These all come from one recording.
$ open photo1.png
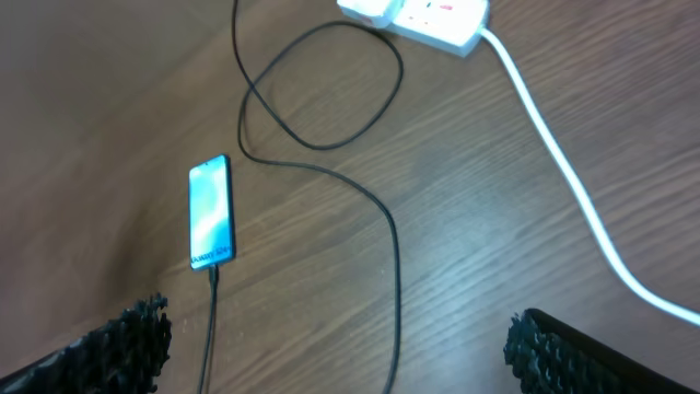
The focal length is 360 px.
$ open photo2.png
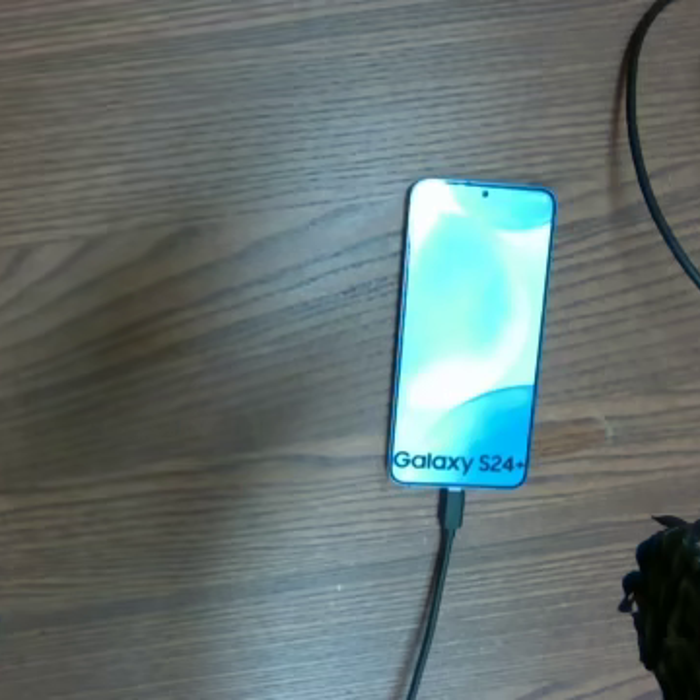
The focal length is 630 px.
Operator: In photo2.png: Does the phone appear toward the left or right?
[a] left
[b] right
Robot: [b] right
